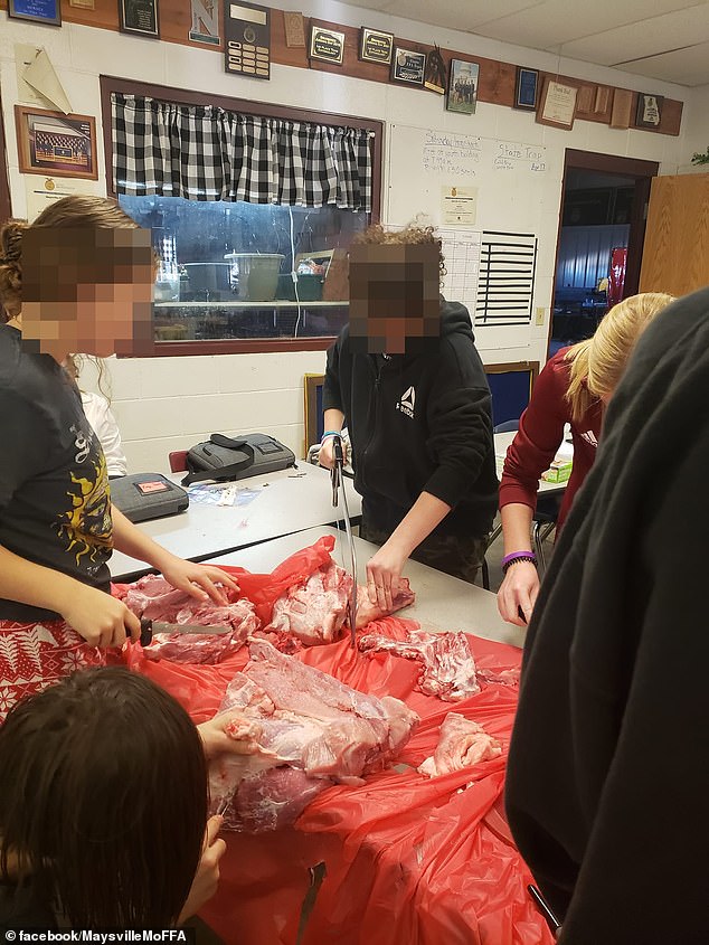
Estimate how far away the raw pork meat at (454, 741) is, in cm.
119.9
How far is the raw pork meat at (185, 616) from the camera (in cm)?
160.3
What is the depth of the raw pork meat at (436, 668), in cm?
146.8
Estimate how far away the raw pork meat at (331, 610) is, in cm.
162.0
